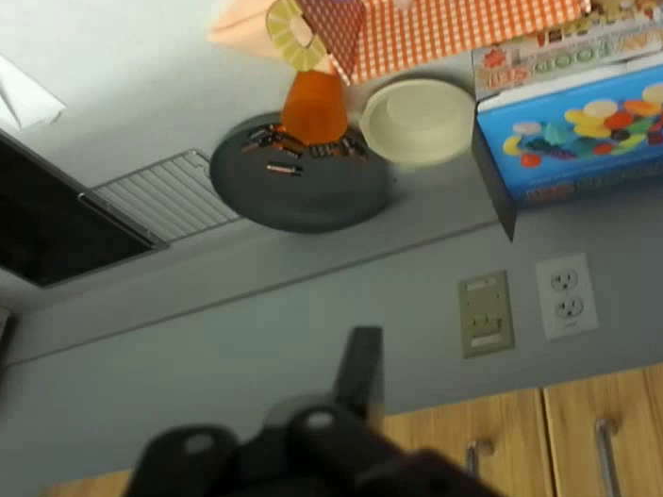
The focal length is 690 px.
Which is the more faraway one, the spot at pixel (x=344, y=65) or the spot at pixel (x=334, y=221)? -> The spot at pixel (x=334, y=221)
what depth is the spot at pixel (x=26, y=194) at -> ~113.8 cm
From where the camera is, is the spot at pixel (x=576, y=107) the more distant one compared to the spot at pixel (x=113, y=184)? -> No
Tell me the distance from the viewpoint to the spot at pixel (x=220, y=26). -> ~83.1 cm
